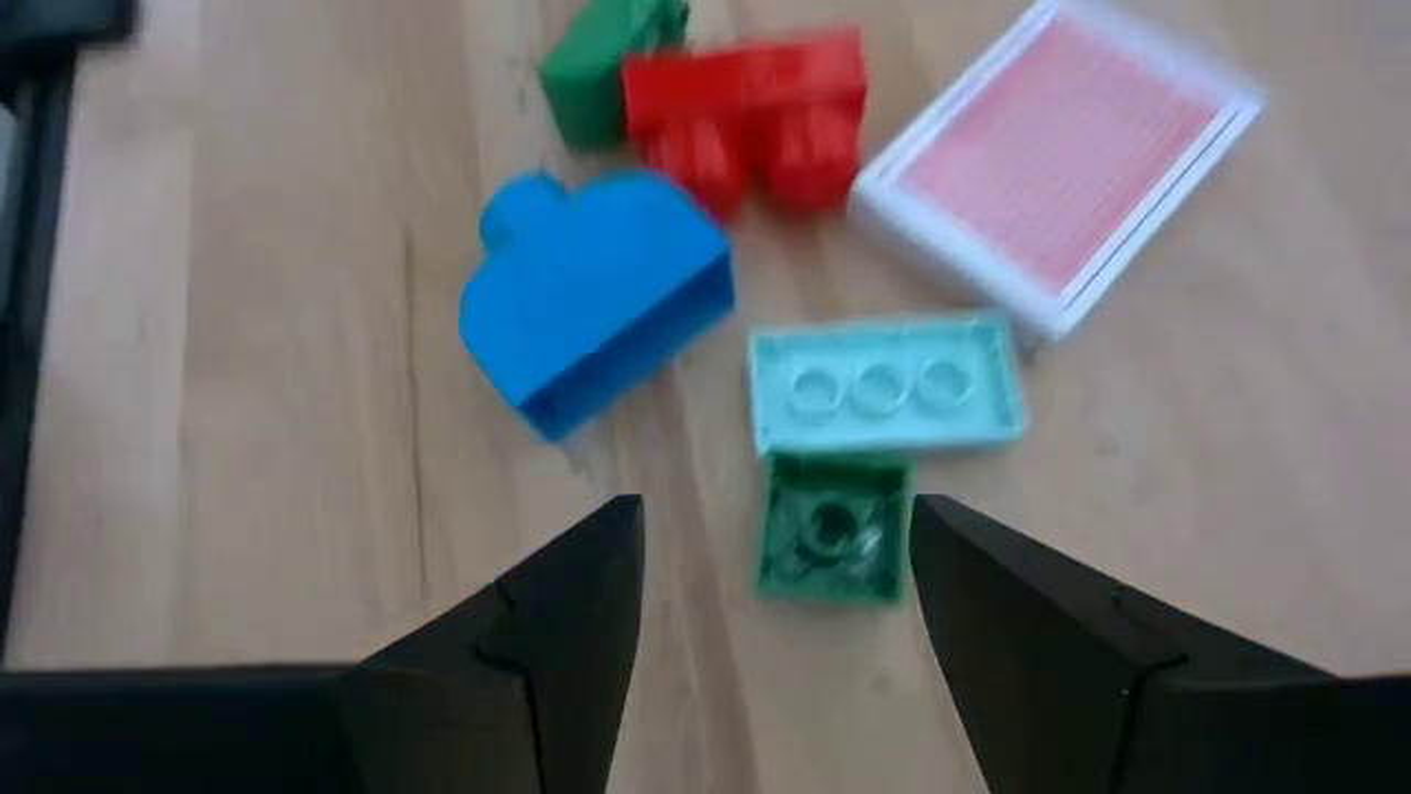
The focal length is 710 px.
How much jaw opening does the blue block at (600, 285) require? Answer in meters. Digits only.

0.063

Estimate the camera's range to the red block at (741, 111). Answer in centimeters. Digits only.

18.2

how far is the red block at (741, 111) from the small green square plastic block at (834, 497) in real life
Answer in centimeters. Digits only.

10.1

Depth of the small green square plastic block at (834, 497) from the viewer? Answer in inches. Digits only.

6.2

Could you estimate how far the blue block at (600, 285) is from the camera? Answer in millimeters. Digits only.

166

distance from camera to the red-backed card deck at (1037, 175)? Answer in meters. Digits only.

0.182

